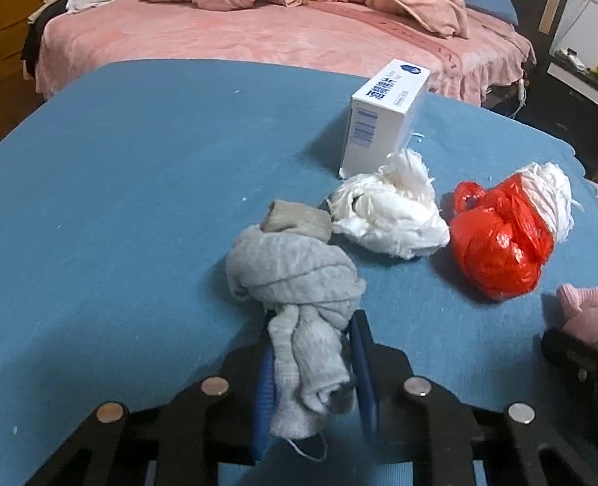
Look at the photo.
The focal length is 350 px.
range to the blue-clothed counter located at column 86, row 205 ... 18.0 cm
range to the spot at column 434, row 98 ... 32.5 cm
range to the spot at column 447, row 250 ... 18.1 cm
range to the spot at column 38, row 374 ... 11.1 cm
